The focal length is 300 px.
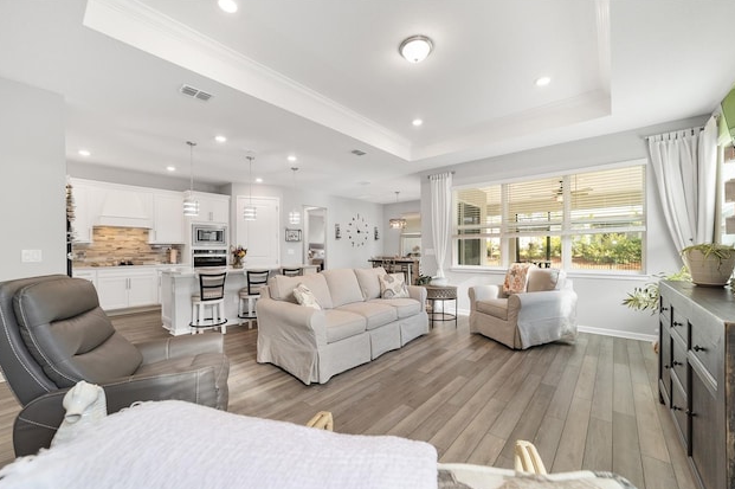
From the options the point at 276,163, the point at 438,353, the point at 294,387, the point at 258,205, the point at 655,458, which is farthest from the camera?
the point at 258,205

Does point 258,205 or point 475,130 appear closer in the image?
point 475,130

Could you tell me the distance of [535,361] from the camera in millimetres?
3131

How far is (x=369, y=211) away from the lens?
9.82 metres

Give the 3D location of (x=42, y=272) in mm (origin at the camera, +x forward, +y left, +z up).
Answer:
(2845, 3058, -269)

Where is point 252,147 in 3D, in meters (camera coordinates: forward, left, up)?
(4.46, 1.70, 1.44)

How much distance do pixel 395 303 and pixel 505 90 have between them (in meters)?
2.76

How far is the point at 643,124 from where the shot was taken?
3.67 m

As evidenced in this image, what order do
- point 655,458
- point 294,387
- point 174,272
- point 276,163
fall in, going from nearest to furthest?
point 655,458 → point 294,387 → point 174,272 → point 276,163

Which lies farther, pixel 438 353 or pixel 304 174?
pixel 304 174

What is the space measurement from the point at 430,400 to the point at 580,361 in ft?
6.22

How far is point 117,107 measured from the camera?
326 cm

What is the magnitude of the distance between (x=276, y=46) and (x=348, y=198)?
6338mm

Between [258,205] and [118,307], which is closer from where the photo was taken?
[118,307]

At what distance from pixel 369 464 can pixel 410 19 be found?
2.80m

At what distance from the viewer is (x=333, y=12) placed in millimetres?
2251

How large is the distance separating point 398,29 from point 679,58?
2244mm

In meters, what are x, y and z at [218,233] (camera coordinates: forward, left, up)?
(6.67, 3.30, 0.23)

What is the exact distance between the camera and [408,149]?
5069 millimetres

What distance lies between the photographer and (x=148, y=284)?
5.84 meters

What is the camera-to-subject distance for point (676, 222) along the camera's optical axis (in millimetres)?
3462

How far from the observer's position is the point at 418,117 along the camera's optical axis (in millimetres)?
4027

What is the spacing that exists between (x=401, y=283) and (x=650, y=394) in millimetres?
2625
